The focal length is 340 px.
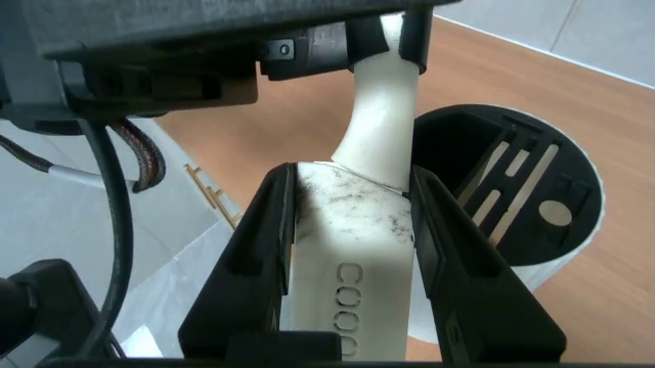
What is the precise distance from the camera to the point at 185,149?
0.595 meters

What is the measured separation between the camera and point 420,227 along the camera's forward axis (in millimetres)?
107

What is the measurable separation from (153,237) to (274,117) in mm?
845

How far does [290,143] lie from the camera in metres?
0.573

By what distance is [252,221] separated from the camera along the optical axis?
0.321 feet

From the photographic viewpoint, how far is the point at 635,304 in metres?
0.362

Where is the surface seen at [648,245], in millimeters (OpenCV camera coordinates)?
(385, 76, 398)

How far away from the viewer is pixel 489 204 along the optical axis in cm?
23.0

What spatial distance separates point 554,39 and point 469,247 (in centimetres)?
69.8

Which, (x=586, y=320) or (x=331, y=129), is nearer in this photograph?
(x=586, y=320)

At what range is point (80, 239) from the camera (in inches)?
39.70

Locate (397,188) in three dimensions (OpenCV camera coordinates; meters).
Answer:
(0.026, 0.002, 0.122)

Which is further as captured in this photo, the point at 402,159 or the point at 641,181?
the point at 641,181

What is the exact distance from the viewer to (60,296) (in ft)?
1.399

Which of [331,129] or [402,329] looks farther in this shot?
[331,129]

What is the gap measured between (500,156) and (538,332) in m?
0.211

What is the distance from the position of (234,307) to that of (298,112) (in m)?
0.567

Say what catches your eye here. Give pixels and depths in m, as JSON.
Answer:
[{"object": "upright white cylindrical holder", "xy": [532, 184], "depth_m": 0.234}, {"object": "cream spatula", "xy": [352, 240], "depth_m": 0.120}]
